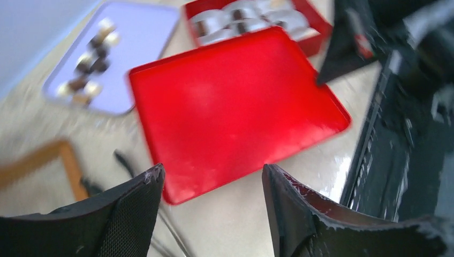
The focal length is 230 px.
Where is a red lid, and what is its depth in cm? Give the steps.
Pixel: (235, 109)
Edges: (146, 139), (316, 86)
Apparent size = √((316 - 146)² + (139 - 86)²) = 178 px
Physical size ≈ 23.8 cm
Depth = focal length · physical size / apparent size = 230 · 23.8 / 178 = 30.8 cm
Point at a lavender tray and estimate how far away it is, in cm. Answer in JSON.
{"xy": [144, 21], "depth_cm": 55.8}
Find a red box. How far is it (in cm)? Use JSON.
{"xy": [311, 44], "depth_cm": 44.8}
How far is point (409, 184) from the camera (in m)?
0.361
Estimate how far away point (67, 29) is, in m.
0.575
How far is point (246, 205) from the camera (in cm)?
37.1
